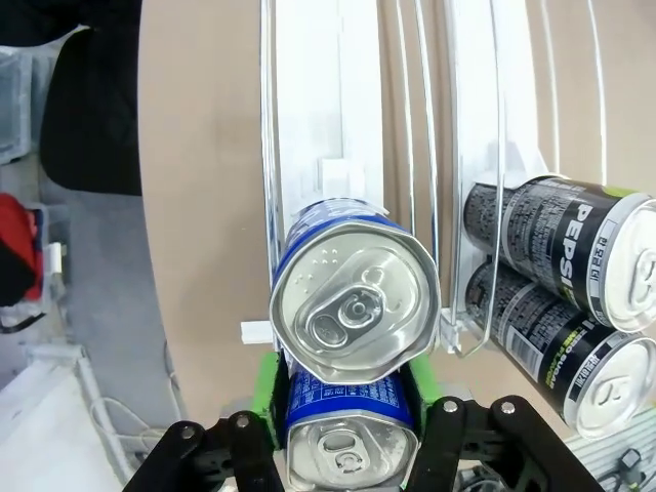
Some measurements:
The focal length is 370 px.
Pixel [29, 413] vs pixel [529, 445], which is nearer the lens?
Pixel [529, 445].

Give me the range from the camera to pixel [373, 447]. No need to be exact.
Roughly 4 inches.

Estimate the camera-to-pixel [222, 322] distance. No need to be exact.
Roughly 10 inches.

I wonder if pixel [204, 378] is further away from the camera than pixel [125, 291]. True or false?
False.

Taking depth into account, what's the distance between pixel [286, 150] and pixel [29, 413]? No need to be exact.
Roughly 53 inches.

